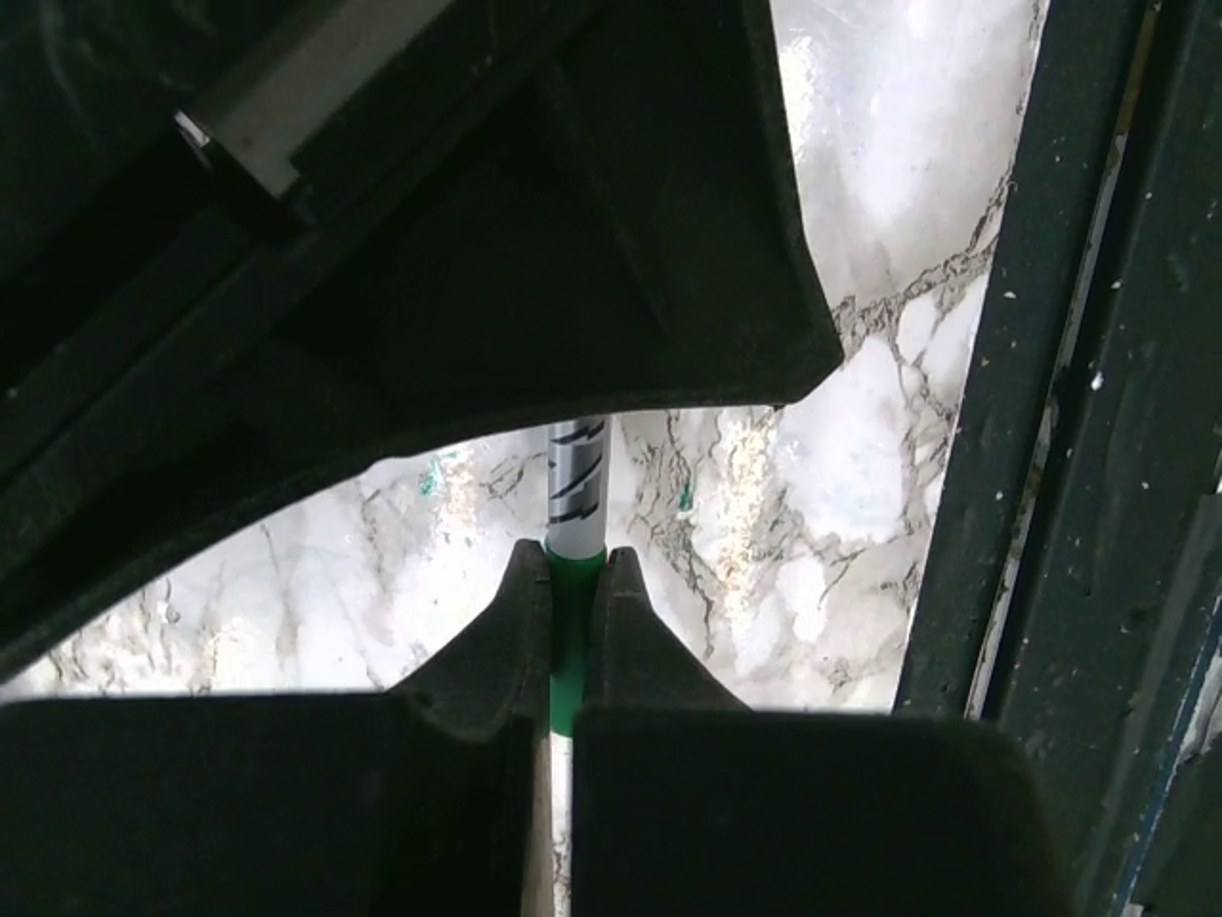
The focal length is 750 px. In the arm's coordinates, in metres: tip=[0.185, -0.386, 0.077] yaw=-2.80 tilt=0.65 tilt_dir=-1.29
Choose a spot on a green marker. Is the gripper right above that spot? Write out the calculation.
Green marker: pixel (579, 453)
Where the gripper would land: (583, 489)
Offset right in the image ≈ 0.000 m
Offset up in the image ≈ 0.028 m
Image right, in the arm's axes = (cos(yaw), sin(yaw)) = (cos(-2.80), sin(-2.80)) = (-0.942, -0.335)
Image up, in the arm's axes = (-sin(yaw), cos(yaw)) = (0.335, -0.942)
Move = offset right × image right + offset up × image up = 0.000 × (-0.942, -0.335) + 0.028 × (0.335, -0.942) = (0.009, -0.026) m
Goal = tip + move = (0.185, -0.386) + (0.009, -0.026) = (0.194, -0.412) m
Distance to move = √(0.009² + (-0.026)²) = 0.028 m
Lined up (within 0.02 m)? 0.028 ≥ 0.02, so no
